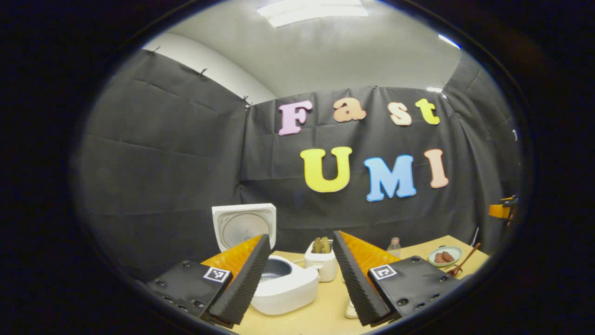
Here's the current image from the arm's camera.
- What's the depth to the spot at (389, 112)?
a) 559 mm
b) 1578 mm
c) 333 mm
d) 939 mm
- d
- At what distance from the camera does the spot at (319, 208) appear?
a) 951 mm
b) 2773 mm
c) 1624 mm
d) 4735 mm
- a
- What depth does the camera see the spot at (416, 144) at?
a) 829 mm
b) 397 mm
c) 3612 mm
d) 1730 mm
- a
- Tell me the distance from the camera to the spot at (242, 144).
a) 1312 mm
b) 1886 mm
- a
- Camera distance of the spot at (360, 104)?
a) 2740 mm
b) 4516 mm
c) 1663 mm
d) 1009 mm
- d
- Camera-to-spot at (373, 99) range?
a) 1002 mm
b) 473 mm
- a
